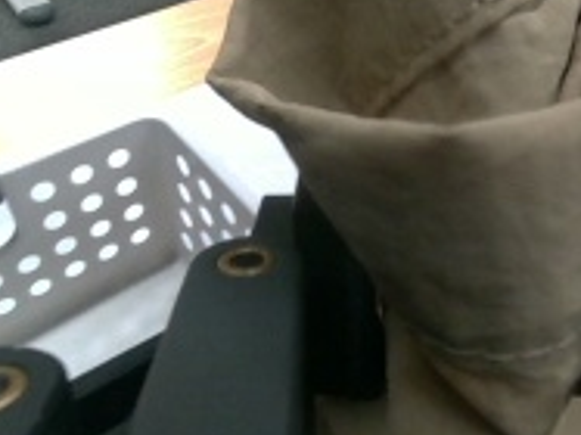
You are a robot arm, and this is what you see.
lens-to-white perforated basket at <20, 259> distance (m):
0.274
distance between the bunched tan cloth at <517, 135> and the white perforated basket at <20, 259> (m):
0.247
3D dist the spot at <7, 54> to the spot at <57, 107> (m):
1.093
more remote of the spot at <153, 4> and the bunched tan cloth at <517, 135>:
spot at <153, 4>
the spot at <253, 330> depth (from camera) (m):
0.072
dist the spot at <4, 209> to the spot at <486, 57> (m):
0.221
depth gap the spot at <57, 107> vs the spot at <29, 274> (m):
0.132
